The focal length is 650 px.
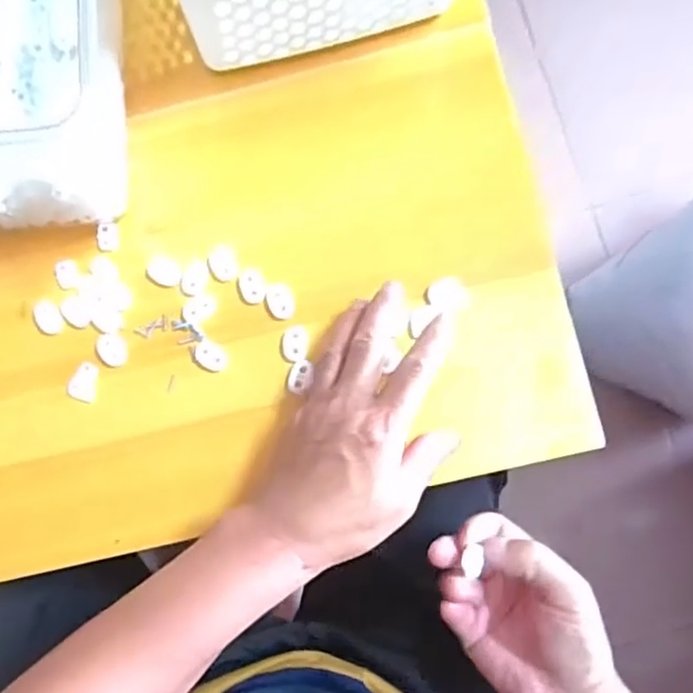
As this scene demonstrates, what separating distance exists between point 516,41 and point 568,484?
664 mm

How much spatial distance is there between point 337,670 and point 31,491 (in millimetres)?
257

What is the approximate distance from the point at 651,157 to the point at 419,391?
3.797ft

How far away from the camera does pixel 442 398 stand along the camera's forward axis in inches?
17.93

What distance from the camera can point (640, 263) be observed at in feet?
2.855

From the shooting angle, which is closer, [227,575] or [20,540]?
[227,575]

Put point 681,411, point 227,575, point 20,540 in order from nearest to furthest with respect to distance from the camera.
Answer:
point 227,575
point 20,540
point 681,411

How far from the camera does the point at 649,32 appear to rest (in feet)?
4.516

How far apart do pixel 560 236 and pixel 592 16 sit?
579 mm

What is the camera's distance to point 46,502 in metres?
0.407

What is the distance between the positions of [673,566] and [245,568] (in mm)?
824

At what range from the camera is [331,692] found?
16.89 inches

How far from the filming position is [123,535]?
40.1cm

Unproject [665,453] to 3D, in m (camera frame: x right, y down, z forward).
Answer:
(0.434, 0.157, 0.938)

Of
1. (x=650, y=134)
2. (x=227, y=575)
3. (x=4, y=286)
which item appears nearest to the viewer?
(x=227, y=575)

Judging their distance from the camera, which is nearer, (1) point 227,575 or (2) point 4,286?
(1) point 227,575

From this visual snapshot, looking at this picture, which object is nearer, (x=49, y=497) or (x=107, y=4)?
(x=49, y=497)

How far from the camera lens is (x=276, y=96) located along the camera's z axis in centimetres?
50.3

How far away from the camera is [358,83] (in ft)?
1.658

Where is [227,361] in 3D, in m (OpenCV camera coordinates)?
(-0.081, 0.012, 0.433)

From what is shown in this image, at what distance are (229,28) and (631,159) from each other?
1.109 meters

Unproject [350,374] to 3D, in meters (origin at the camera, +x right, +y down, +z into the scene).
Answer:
(0.001, 0.018, 0.378)

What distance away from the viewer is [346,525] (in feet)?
1.138
